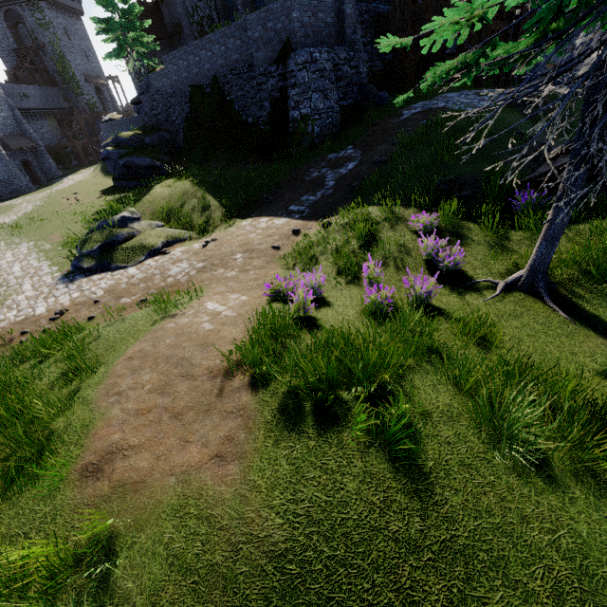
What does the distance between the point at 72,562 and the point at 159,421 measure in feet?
4.69

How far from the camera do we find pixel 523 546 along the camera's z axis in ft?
7.92

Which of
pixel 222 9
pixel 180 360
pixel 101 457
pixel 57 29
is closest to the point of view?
pixel 101 457

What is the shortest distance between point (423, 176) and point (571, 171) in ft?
16.9

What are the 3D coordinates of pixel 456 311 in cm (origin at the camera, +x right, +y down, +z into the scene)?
(254, 13, 503)

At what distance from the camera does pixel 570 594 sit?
220 cm

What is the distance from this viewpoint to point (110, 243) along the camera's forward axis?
1137cm

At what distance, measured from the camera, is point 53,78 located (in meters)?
46.8

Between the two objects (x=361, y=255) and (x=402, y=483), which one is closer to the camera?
(x=402, y=483)

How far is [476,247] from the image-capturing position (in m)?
6.64

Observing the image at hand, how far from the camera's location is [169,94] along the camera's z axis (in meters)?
23.5

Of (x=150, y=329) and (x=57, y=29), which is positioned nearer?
(x=150, y=329)

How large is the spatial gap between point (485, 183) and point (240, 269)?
717 centimetres

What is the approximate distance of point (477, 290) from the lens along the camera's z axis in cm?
574

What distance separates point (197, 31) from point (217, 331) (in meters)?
30.1

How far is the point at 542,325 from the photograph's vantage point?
187 inches

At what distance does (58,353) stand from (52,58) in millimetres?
64379

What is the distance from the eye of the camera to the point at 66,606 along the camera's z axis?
2506 mm

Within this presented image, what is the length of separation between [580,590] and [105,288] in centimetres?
1153

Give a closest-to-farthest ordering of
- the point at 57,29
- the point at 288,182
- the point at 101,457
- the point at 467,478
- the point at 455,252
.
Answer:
1. the point at 467,478
2. the point at 101,457
3. the point at 455,252
4. the point at 288,182
5. the point at 57,29

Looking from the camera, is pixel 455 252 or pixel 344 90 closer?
pixel 455 252

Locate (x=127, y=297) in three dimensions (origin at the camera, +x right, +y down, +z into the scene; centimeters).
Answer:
(-523, -18, 902)

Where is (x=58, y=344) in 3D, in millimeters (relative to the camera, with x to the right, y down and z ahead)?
(-4743, 798, 5871)
